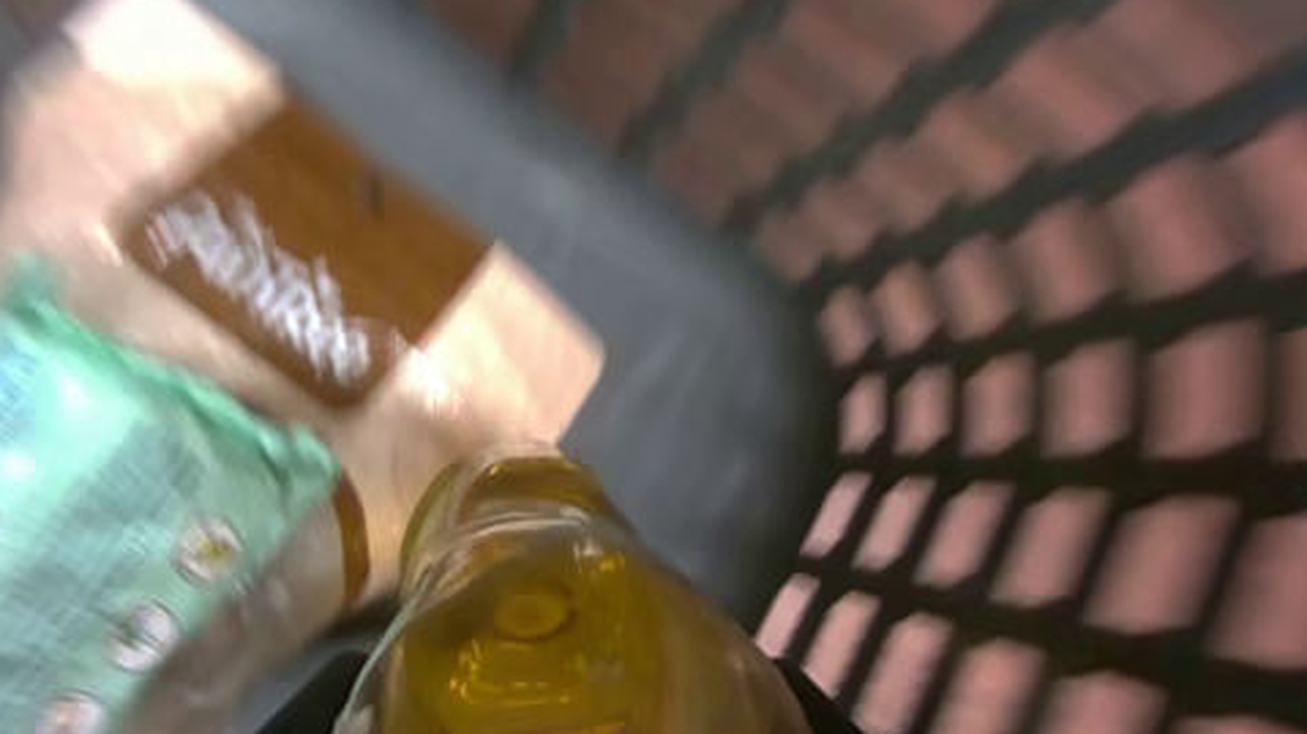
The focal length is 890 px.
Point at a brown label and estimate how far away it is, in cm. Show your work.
Location: (306, 249)
Endpoints: (203, 169), (418, 336)
Apparent size = √((418 − 203)² + (336 − 169)²) = 272 px
Real size ≈ 6.3 cm
Depth = focal length × real size ÷ apparent size = 890 × 6.3 ÷ 272 = 20.6 cm
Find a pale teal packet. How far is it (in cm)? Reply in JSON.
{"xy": [64, 500], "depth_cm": 16.8}
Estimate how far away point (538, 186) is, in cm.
24.5
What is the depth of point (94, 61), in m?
0.21
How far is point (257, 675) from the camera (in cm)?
19.9
